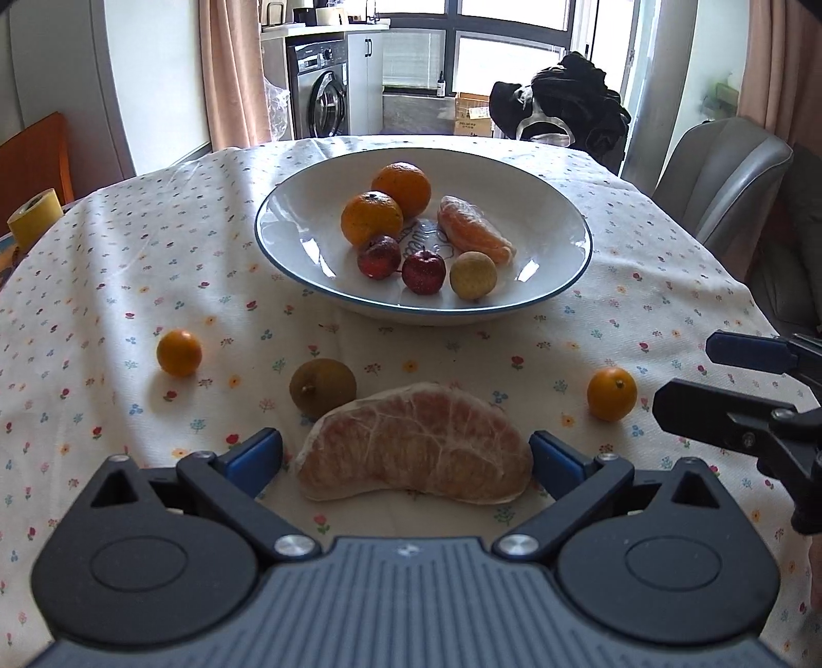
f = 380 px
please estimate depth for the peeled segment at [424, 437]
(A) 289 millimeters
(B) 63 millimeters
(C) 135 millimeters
(C) 135 millimeters
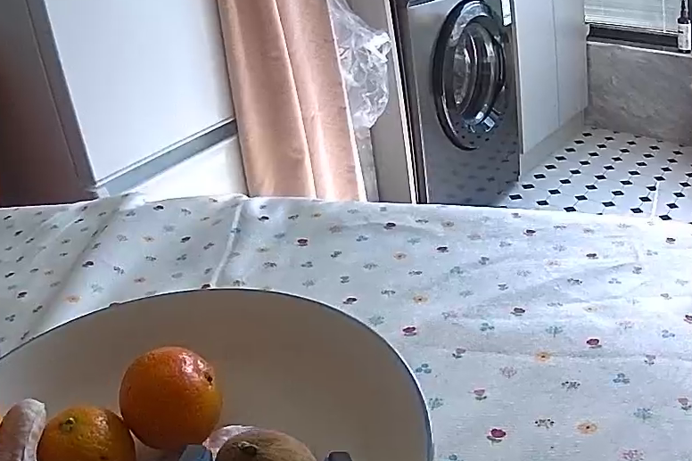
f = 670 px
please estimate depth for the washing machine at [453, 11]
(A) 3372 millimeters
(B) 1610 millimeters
(B) 1610 millimeters
